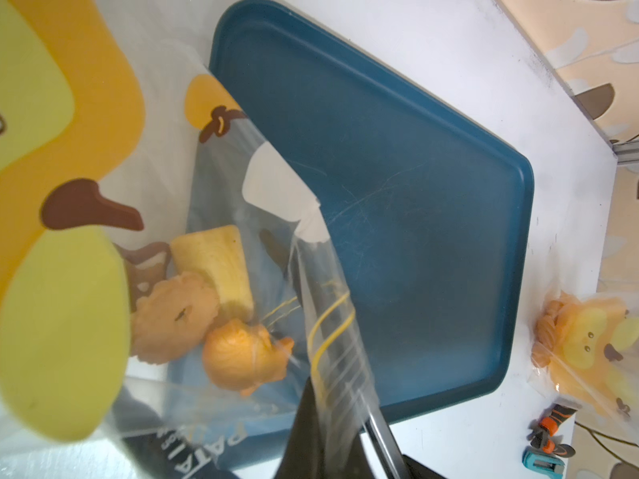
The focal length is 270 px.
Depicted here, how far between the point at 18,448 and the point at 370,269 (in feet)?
0.708

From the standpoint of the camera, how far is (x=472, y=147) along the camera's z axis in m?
0.274

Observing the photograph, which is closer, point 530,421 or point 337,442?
point 337,442

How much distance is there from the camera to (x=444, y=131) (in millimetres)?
250

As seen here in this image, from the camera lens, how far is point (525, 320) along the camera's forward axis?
373mm

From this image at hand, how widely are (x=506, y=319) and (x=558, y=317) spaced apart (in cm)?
12.6

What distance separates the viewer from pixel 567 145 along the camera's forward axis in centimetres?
39.9

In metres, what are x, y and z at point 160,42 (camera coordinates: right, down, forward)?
(-0.083, -0.096, 0.140)

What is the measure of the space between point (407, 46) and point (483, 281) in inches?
9.53

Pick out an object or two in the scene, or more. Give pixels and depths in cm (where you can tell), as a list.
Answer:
- clear bag (68, 198)
- blue tray (399, 208): 22.8 cm

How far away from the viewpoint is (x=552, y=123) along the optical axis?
0.370 meters

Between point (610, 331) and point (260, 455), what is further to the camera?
point (610, 331)

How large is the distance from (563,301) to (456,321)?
0.247 meters

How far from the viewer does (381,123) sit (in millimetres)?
212

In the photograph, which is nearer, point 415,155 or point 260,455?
point 260,455

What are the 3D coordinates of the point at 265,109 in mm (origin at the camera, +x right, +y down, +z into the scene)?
(-34, -76, 167)

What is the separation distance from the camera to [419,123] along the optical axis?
0.232 m

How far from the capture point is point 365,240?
8.37 inches
